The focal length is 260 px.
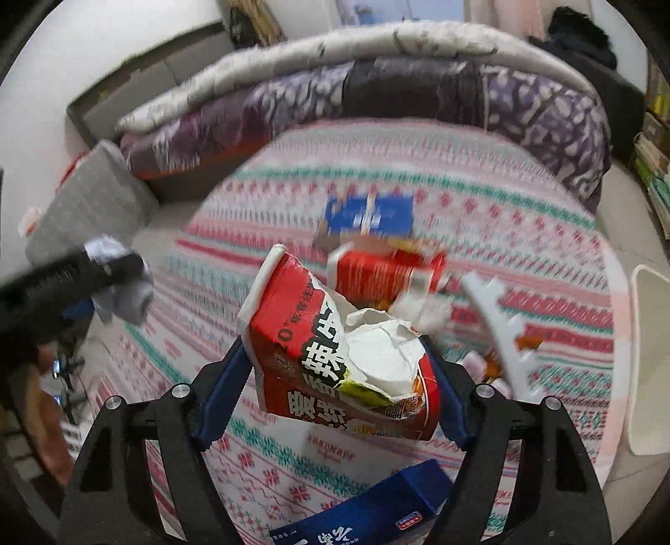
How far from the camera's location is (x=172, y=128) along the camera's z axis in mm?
683

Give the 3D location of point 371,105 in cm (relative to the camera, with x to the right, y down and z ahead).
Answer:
(6.6, -31.0, 40.1)

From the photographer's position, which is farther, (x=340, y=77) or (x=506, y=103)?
(x=340, y=77)

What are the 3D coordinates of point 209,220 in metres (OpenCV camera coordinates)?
(-0.200, -0.084, 0.368)

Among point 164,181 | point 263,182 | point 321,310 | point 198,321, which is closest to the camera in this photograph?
point 321,310

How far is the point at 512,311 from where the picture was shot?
18.4 cm

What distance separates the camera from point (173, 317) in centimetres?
27.9

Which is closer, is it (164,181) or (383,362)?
(383,362)

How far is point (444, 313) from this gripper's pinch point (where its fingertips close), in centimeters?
7.8

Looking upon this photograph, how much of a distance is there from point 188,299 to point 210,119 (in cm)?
57.3

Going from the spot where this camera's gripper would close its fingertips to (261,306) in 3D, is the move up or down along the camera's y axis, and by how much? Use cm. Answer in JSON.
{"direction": "up", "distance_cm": 2.4}

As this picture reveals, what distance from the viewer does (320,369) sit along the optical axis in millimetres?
82

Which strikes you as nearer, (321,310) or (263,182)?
(321,310)

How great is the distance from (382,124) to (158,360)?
49.2 centimetres

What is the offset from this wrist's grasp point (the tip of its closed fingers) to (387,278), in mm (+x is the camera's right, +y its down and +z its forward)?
(38, -33, 64)

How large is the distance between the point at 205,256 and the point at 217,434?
303 mm

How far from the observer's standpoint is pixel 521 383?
0.132 metres

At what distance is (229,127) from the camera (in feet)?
1.807

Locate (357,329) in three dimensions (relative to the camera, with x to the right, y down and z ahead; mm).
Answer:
(8, 22, 99)

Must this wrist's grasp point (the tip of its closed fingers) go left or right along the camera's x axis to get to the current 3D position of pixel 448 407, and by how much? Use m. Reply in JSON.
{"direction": "right", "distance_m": 0.037}

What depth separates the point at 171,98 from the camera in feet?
3.217

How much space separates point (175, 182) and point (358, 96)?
0.880m

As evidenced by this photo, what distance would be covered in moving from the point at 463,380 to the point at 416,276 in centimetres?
11.4

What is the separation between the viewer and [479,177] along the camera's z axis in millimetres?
267

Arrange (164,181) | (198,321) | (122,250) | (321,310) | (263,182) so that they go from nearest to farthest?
1. (321,310)
2. (122,250)
3. (198,321)
4. (263,182)
5. (164,181)

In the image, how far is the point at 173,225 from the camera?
0.929m

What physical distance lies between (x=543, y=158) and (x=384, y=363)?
482 millimetres
